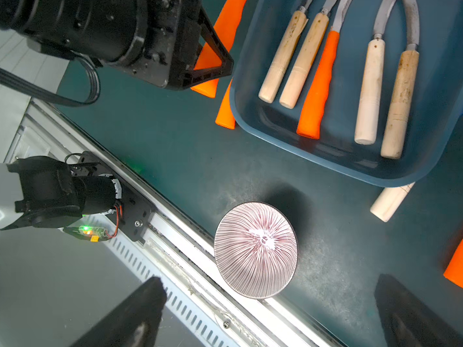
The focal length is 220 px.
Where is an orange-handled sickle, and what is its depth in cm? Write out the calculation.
Pixel: (309, 127)
Opposite edges: (307, 137), (329, 32)
Size in the image = √((329 − 307)² + (137 − 32)²) = 107 px
Real size ≈ 14.7 cm
Depth = focal length × real size ÷ size in the image = 220 × 14.7 ÷ 107 = 30.2 cm
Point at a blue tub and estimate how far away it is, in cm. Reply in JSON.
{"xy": [462, 3], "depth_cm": 27.5}
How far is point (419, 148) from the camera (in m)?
0.256
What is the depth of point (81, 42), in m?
0.133
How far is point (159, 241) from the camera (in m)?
0.388
